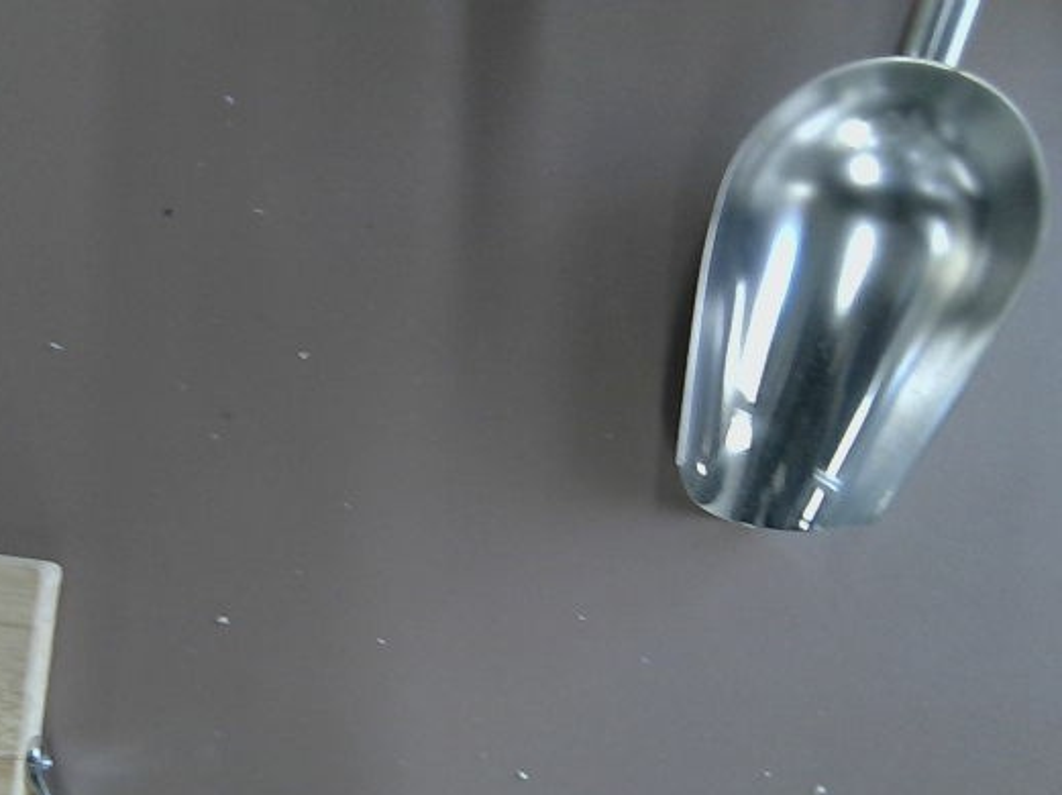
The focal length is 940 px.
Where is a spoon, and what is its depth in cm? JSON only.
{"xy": [879, 223], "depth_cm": 29.0}
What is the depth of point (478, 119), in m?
0.320
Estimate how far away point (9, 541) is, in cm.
32.4
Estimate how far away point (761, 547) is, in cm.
32.2
